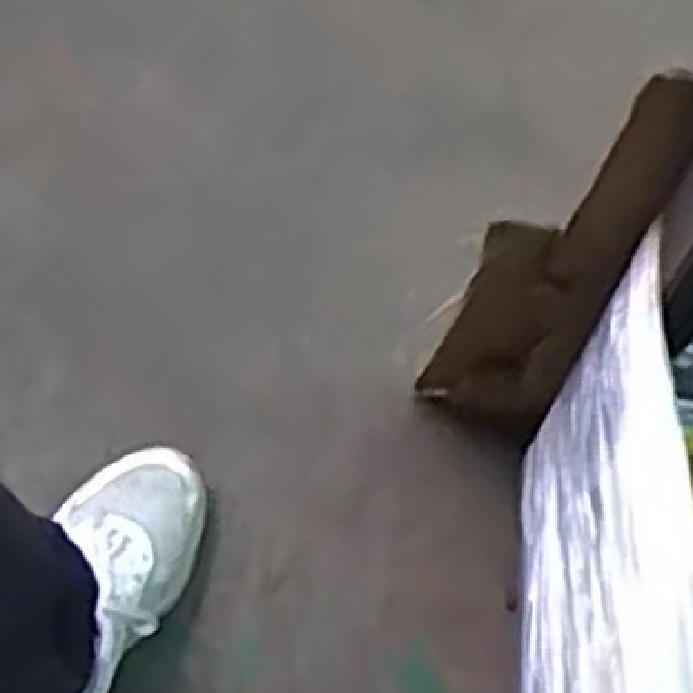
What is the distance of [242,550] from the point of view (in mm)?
886

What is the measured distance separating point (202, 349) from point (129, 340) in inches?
2.26

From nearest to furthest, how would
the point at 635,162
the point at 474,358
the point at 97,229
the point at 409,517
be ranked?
the point at 635,162 → the point at 474,358 → the point at 409,517 → the point at 97,229

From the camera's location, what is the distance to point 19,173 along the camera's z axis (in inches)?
40.88

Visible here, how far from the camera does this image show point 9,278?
0.972m

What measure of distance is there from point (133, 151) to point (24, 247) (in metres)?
0.133

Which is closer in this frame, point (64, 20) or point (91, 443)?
point (91, 443)

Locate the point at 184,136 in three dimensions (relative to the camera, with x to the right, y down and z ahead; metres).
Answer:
(-0.139, -0.178, 1.066)

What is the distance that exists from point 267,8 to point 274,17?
0.010 meters

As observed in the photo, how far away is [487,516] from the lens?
0.906m

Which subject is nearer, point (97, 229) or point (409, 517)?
point (409, 517)

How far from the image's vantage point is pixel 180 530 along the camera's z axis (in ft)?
2.725

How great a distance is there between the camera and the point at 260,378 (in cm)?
94.3

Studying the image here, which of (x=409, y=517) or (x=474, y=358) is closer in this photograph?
(x=474, y=358)

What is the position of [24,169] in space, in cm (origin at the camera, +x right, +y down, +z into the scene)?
(-27.1, -14.9, 104.0)

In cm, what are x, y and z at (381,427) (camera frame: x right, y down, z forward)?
(2.5, 6.0, 92.7)

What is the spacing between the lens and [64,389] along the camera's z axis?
0.936m

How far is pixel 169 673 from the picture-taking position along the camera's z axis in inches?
32.59

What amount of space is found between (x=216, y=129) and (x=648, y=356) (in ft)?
2.050

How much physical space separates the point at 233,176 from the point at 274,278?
0.101 m

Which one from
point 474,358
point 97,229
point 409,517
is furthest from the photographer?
point 97,229

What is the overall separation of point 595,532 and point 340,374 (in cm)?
37.7

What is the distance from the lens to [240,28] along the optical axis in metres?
1.099
